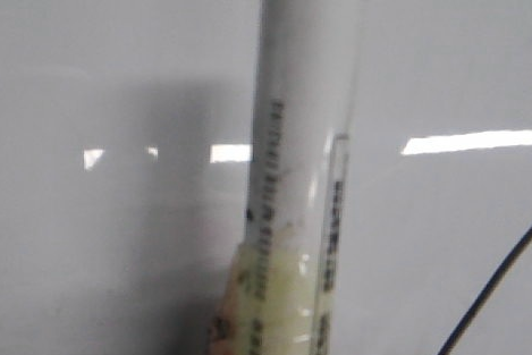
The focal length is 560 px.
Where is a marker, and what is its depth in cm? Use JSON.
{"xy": [292, 261], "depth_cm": 7.8}
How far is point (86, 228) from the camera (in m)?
0.11
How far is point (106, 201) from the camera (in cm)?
10.6
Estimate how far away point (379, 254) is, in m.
0.13
